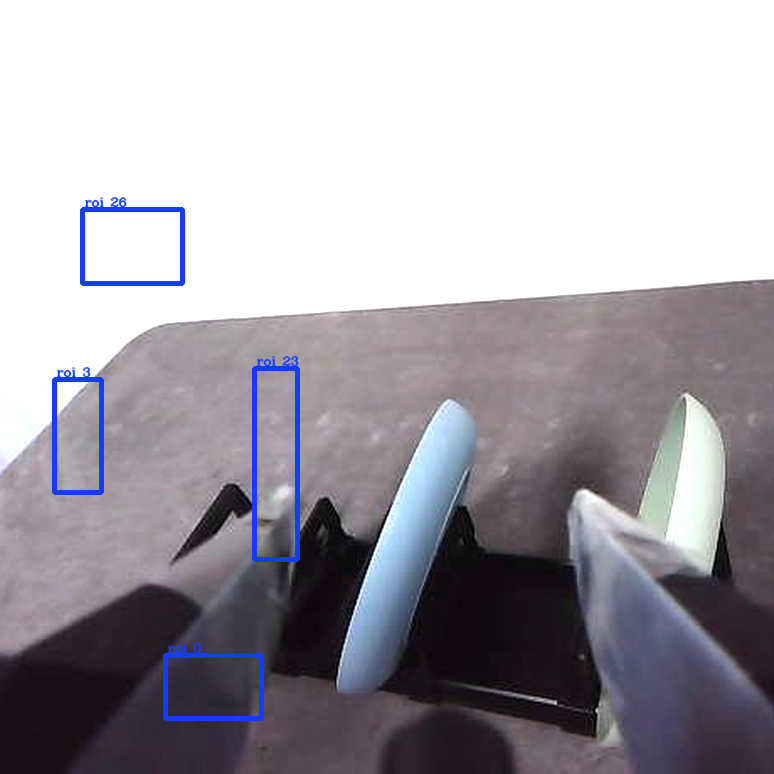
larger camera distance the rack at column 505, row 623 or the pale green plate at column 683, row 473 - The rack
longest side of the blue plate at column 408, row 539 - 179 millimeters
